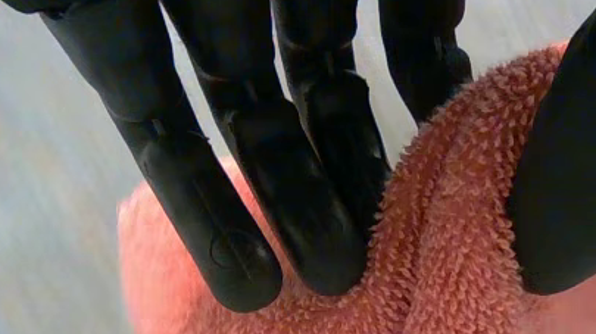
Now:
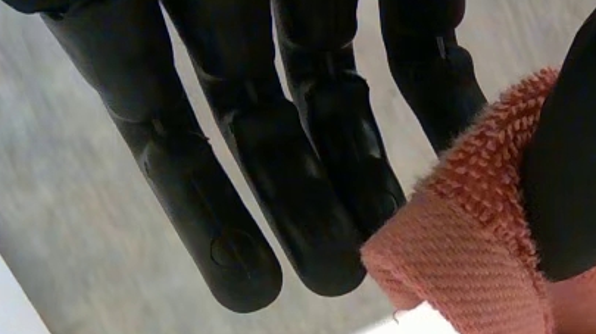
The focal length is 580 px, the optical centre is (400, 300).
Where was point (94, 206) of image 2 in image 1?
out of view
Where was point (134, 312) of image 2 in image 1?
out of view
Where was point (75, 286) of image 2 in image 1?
out of view
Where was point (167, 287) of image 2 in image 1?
out of view
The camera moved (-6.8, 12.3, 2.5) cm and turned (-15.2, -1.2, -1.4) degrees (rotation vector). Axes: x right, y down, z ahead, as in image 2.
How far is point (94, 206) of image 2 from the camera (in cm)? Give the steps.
Match in image 1: out of view, so can't triangulate
Estimated depth ~ 55.6 cm
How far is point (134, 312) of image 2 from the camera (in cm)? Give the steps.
Match in image 1: out of view, so can't triangulate
Estimated depth ~ 58.3 cm
